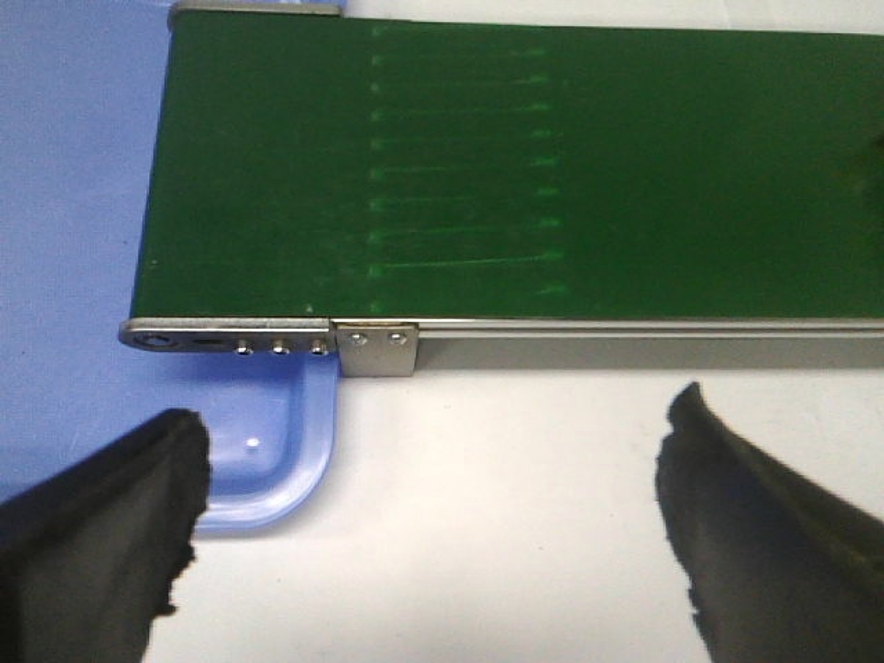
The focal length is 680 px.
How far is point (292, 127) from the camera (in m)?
0.296
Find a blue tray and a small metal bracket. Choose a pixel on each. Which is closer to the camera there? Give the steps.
Blue tray: pixel (69, 235), depth ≈ 33.9 cm
Small metal bracket: pixel (376, 350), depth ≈ 28.9 cm
Comparison: 28.9 < 33.9
Closer: small metal bracket
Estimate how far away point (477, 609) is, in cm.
29.9
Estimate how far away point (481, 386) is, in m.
0.334
